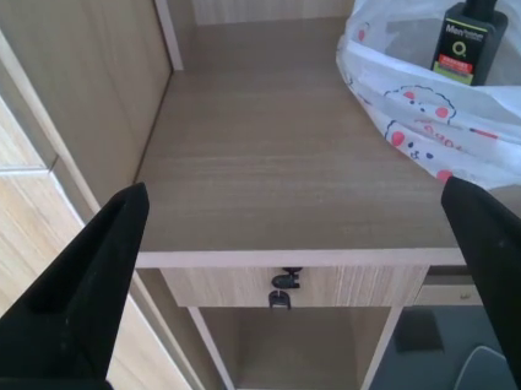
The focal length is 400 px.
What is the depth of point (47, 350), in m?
0.074
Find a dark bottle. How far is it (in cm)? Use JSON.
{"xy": [475, 23], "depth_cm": 43.9}
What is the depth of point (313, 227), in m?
0.399
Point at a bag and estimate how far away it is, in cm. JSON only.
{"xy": [499, 134], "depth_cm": 36.5}
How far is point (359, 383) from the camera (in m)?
0.812
